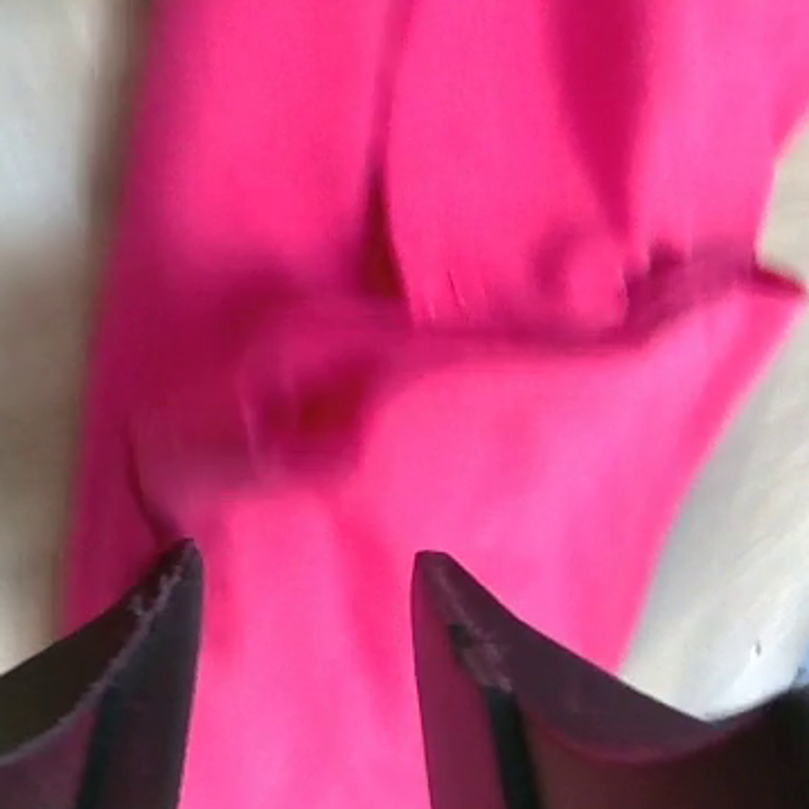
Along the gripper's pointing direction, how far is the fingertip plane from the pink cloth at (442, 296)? approximately 2.0 in
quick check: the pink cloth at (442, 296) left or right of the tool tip right
